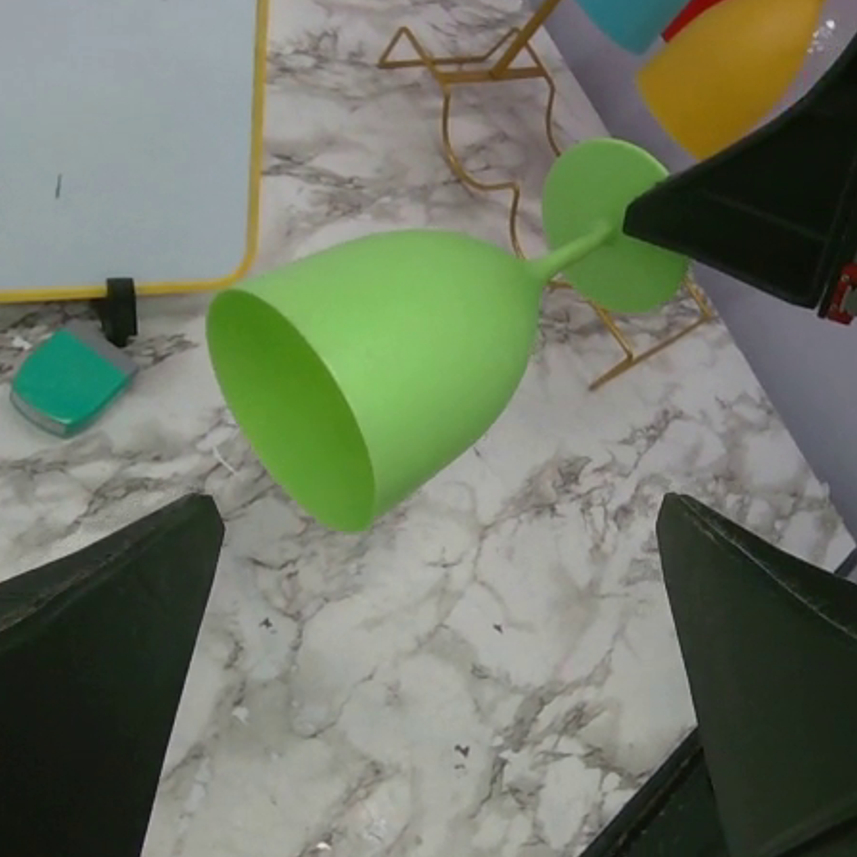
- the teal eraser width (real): 5cm
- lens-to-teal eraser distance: 38cm
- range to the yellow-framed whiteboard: 35cm
